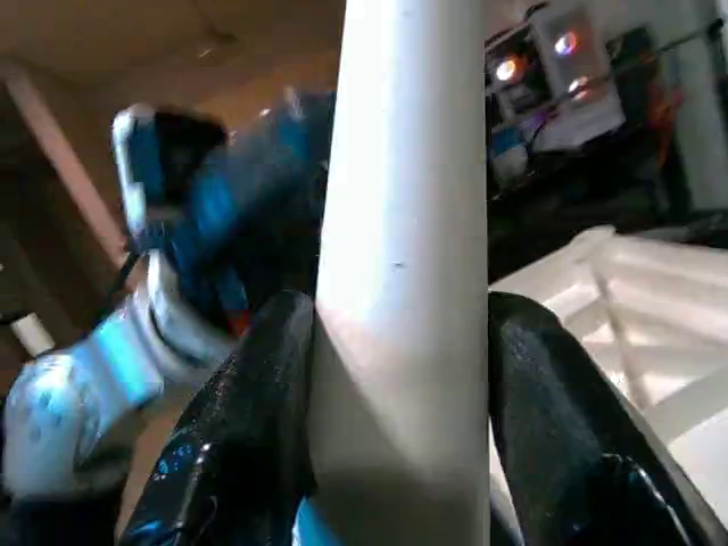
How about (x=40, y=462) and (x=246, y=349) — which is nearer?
(x=246, y=349)

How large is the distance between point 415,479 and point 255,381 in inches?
1.37

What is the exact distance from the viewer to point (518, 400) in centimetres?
7.9

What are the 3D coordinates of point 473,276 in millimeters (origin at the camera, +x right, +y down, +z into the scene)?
(24, 1, 95)

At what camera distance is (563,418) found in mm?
66

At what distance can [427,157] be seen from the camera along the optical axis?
0.099 metres

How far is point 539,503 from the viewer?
71 millimetres

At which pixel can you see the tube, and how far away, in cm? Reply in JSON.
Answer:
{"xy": [398, 205], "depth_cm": 9.5}

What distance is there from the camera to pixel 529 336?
81 mm

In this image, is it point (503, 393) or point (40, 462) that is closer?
point (503, 393)

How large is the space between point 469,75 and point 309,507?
0.334 feet

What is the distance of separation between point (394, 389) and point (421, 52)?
0.256 ft

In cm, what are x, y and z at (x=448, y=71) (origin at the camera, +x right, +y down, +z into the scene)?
(2.1, -4.8, 10.7)

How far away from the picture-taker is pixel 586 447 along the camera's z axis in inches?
2.41

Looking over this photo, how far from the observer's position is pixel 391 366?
85mm

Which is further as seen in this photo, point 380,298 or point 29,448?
point 29,448

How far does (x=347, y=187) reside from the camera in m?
0.102
